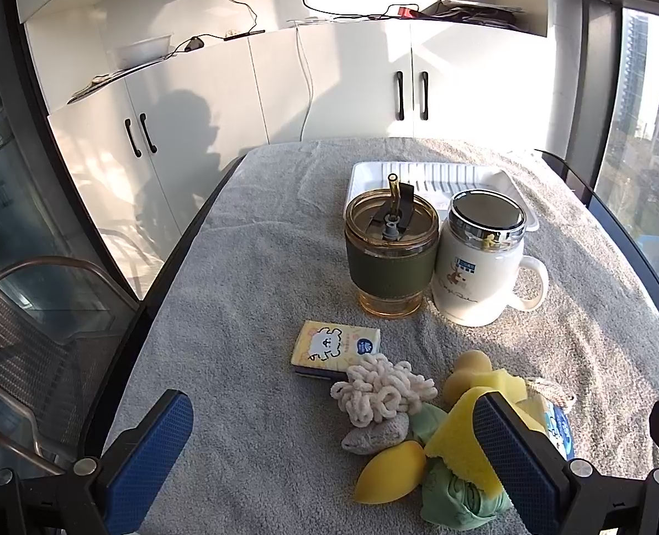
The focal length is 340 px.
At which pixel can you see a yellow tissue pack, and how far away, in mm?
(336, 346), 304 mm

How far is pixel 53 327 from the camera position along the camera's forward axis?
128.1cm

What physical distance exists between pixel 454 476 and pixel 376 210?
0.238m

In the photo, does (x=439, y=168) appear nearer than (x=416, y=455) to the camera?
No

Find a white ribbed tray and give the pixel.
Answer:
(444,177)

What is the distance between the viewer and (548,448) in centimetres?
6.8

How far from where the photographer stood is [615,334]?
0.949 feet

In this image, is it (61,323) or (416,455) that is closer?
(416,455)

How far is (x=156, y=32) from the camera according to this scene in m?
0.882

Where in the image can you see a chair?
(13, 343)

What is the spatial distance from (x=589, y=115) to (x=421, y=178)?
22.33 inches

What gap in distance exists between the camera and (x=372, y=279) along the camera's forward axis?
0.313 meters

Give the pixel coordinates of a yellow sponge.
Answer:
[463, 441]

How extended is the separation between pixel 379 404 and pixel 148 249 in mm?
1190

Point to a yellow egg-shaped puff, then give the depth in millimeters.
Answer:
[389,471], 205 millimeters

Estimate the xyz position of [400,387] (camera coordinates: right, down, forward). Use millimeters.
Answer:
(52, 87, 234)

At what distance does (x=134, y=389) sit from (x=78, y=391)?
27.89 inches

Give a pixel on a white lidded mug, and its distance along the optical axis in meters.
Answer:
(483,265), 0.280 meters

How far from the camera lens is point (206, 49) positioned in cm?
68.9

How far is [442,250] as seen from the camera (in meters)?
0.309

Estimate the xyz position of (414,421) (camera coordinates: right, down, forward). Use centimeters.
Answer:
(6.7, 11.9, 24.0)

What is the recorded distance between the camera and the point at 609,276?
0.357 meters

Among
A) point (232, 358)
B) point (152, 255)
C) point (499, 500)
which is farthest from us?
point (152, 255)
